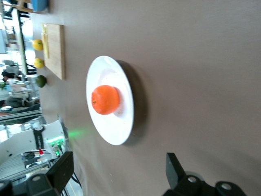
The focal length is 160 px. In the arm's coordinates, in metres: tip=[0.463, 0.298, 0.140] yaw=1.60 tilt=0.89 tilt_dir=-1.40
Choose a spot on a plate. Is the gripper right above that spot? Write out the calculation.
Plate: pixel (110, 122)
Where the gripper would land: (193, 121)
Error right in the picture ≈ -0.238 m
Error up in the picture ≈ -0.069 m
Picture right, in the arm's axes = (cos(yaw), sin(yaw)) = (cos(1.60), sin(1.60)) = (-0.029, 1.000)
Picture up, in the arm's axes = (-sin(yaw), cos(yaw)) = (-1.000, -0.029)
Move = error right × picture right + error up × picture up = -0.238 × (-0.029, 1.000) + (-0.069) × (-1.000, -0.029) = (0.076, -0.236) m
Target = tip + move = (0.463, 0.298) + (0.076, -0.236) = (0.539, 0.062) m
Distance to move = √(0.076² + (-0.236)²) = 0.248 m
Lined up (within 0.02 m)? 0.248 ≥ 0.02, so no
